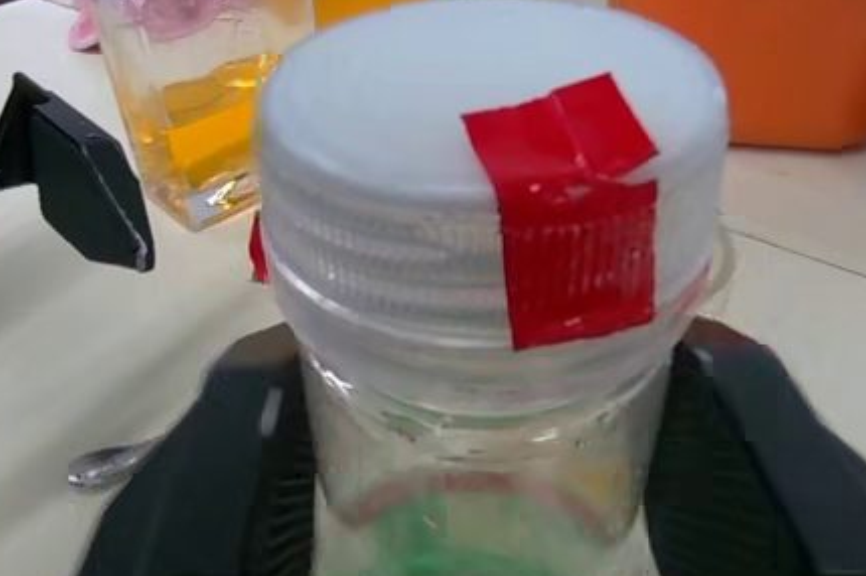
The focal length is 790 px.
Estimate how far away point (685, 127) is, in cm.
6.1
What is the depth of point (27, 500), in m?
0.267
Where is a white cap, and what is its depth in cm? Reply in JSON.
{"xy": [379, 204], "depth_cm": 5.8}
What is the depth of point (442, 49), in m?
0.074
